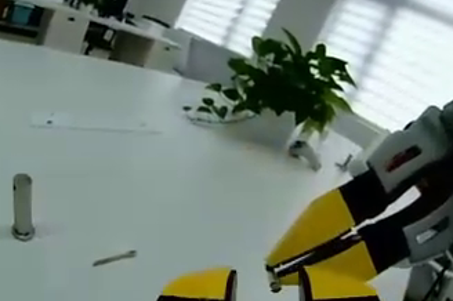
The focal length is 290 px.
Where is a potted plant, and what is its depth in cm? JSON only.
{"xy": [287, 86], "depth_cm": 87.9}
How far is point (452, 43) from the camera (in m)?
2.019
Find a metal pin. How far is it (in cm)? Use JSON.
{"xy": [24, 228], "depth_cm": 19.8}
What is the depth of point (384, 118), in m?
2.346
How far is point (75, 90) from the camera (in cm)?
58.5
